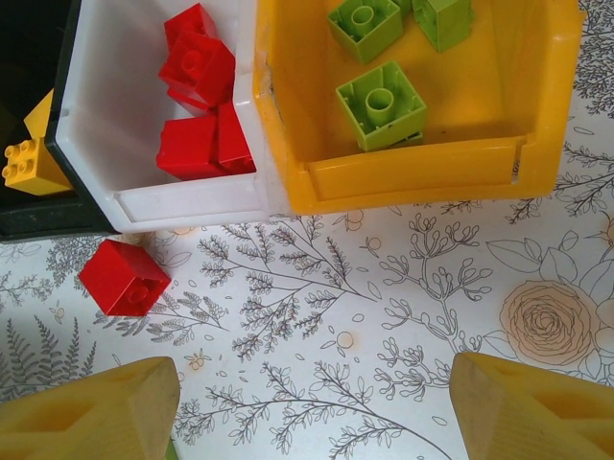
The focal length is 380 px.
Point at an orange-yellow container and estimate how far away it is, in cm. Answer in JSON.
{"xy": [495, 93], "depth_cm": 20.1}
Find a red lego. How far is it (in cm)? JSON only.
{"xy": [122, 278], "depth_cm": 22.5}
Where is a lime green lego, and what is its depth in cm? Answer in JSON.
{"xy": [385, 109], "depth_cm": 17.2}
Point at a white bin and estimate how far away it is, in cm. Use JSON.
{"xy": [118, 105], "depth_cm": 23.0}
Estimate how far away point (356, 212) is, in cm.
21.7
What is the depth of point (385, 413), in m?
0.187
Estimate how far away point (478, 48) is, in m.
0.210
